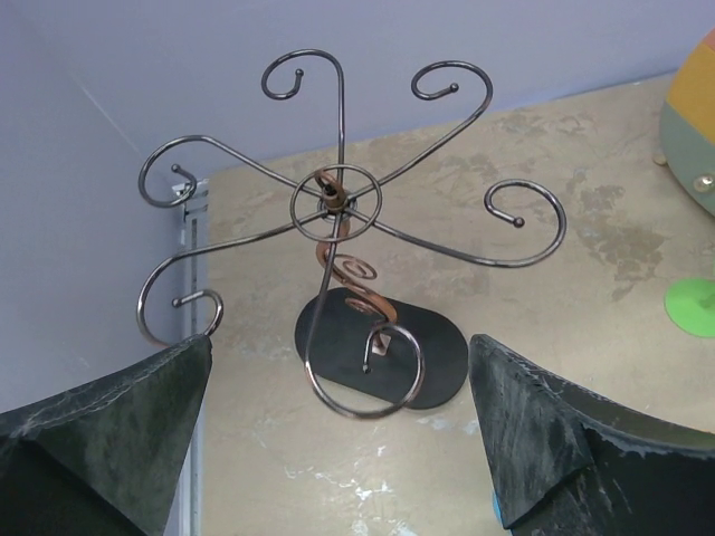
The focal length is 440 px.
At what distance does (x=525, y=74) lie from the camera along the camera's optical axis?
2.119 ft

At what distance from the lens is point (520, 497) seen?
0.102m

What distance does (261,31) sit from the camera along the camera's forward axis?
0.526 meters

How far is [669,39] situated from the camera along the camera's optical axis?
0.637 metres

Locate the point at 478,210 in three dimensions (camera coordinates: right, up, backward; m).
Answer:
(0.163, 0.086, -0.611)

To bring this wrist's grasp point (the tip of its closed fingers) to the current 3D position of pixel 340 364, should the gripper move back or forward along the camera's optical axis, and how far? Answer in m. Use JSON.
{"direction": "forward", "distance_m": 0.382}

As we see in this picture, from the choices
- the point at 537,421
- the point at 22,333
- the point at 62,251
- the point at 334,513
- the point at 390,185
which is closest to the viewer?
the point at 537,421

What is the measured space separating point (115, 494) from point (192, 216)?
67.2cm

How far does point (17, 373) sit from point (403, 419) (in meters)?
0.378

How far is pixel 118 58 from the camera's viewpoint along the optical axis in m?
0.521

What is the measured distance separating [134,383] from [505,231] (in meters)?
0.557

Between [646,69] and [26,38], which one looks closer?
[26,38]

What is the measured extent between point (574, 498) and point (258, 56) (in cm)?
59.7

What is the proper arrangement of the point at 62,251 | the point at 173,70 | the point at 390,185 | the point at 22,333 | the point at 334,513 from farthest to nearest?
the point at 390,185 > the point at 173,70 > the point at 334,513 > the point at 62,251 > the point at 22,333

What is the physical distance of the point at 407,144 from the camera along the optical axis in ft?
2.235

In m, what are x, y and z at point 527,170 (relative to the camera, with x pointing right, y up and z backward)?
(0.239, 0.147, -0.628)

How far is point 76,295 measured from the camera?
44.8 centimetres

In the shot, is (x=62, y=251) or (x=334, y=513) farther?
(x=334, y=513)

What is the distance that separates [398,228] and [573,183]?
25.4 centimetres

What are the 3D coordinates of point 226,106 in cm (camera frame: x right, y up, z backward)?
(-19.3, 23.3, -61.0)

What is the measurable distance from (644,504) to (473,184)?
1.988ft

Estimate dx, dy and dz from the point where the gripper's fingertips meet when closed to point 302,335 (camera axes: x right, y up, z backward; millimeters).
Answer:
(-70, -57, -408)

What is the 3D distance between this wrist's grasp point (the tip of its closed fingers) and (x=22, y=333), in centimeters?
36.7

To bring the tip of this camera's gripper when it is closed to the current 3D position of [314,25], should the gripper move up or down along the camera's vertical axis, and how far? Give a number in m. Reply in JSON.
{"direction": "up", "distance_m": 0.329}

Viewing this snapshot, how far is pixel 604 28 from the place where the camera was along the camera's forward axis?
603mm

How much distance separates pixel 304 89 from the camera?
609 mm

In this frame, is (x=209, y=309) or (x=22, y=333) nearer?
(x=22, y=333)
